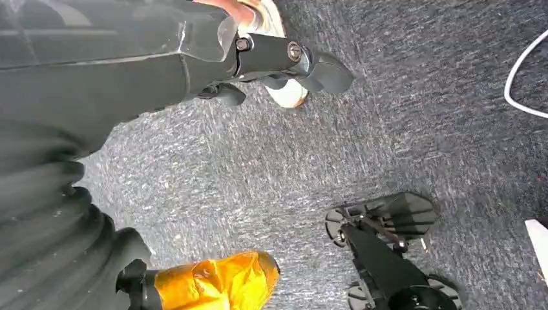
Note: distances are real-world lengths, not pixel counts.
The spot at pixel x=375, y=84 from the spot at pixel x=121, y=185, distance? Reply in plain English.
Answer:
It's about 965 millimetres.
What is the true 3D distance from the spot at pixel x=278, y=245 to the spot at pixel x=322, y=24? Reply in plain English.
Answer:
563 millimetres
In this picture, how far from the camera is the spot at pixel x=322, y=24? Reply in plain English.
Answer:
Roughly 618 millimetres.
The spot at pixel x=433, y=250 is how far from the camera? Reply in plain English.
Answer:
Depth: 574 millimetres.
